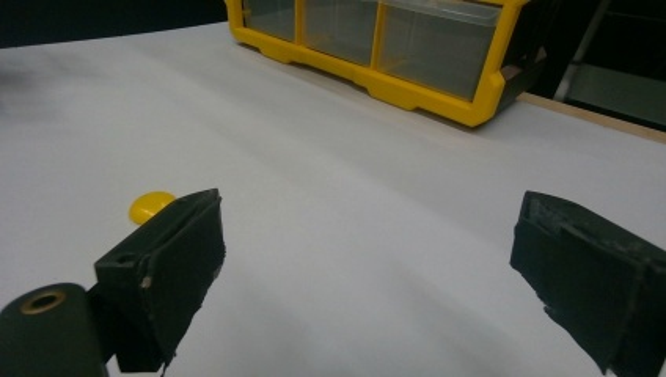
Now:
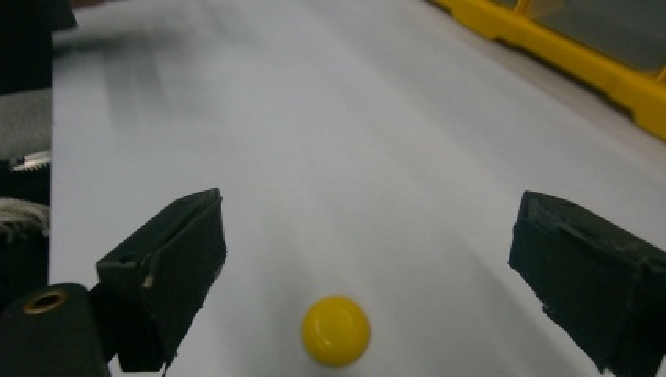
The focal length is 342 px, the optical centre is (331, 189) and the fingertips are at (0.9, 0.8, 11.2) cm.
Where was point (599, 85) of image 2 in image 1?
[347, 77]
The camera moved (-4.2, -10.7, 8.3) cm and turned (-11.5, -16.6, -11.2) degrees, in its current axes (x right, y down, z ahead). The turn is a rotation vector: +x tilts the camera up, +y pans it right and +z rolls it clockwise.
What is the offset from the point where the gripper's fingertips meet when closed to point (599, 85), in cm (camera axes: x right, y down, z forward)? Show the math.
Same point in image 1: (347, 77)
Lens distortion: small
With the camera's turn undone = (347, 77) rotated by (11.5, 16.6, 11.2) degrees = (491, 0)
Shift in x = 491 − 599 = -108 px
Pixels from centre = 491 − 331 = 160 px
Depth = (focal length × move right − pixels from centre × move ahead) ÷ shift = (342 × (-4.2) − 160 × 8.3) ÷ (-108) = (-1436.4 − 1328) ÷ (-108) = -2764.4 ÷ (-108) = 25.6 cm
Right of the camera ≈ 20.3 cm
Down from the camera ≈ -7.9 cm
From the fingertips = (right, down, depth) − fingertips = (20.3, -7.9, 25.6) − (0.9, 0.8, 11.2) = (19.4, -8.7, 14.4) cm
Would closing now pinch that exact spot? no
